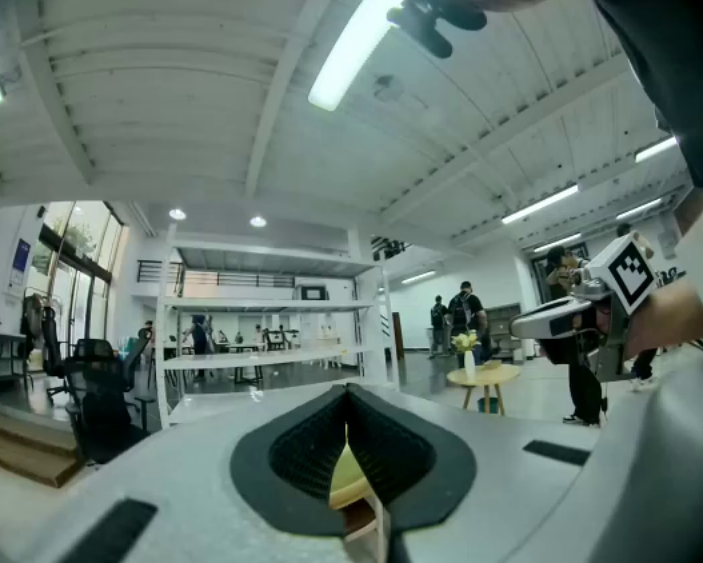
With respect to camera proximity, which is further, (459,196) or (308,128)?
(459,196)

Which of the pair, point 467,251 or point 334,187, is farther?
point 467,251

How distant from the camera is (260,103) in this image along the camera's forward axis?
122.6 cm

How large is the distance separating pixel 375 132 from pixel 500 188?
6.947 ft

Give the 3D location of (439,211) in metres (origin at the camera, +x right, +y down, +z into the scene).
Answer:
(1.433, -1.137, 3.077)

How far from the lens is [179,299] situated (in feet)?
3.58

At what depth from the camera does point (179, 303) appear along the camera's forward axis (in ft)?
3.58

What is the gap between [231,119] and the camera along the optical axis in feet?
4.24

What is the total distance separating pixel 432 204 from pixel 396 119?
5.295 ft

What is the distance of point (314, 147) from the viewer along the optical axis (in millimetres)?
1771

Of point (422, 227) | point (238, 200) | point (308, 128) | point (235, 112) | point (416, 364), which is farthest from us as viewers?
point (416, 364)

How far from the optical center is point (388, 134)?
1698 millimetres

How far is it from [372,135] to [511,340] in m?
4.85

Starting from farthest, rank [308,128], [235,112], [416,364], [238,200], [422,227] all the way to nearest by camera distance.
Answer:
[416,364]
[422,227]
[238,200]
[308,128]
[235,112]

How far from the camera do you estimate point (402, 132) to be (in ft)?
5.54

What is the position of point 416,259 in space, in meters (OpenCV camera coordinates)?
(1.632, -0.551, 4.936)

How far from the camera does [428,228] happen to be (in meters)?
3.67

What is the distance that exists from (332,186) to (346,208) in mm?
452

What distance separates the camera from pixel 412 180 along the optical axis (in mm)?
2391

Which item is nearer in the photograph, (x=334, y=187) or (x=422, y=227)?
(x=334, y=187)

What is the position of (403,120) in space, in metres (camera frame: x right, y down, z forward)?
(0.491, -1.470, 1.553)

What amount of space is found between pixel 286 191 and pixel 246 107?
1150 millimetres

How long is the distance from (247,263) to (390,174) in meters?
1.90
